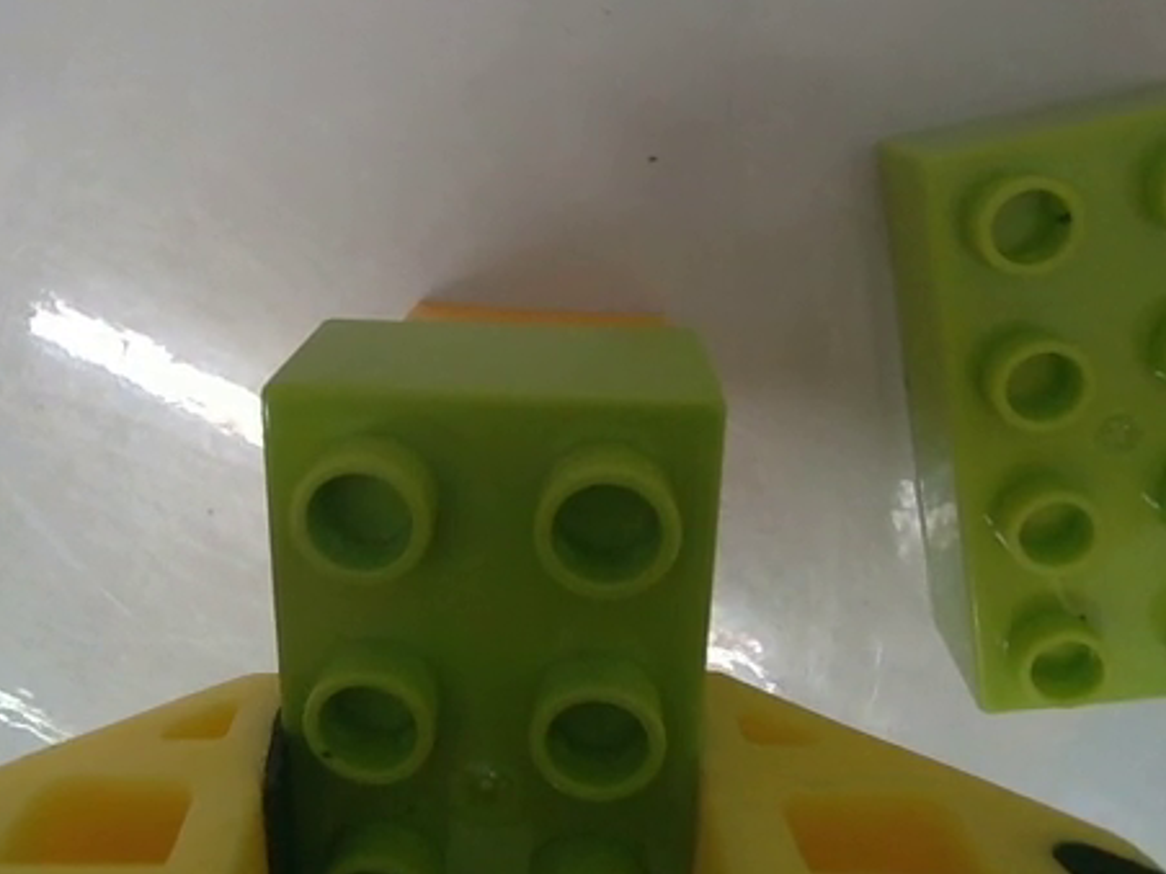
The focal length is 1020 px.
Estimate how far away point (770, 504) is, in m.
0.13
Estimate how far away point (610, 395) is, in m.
0.07
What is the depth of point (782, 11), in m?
0.11
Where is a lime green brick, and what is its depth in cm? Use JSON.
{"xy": [494, 493], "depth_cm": 7.3}
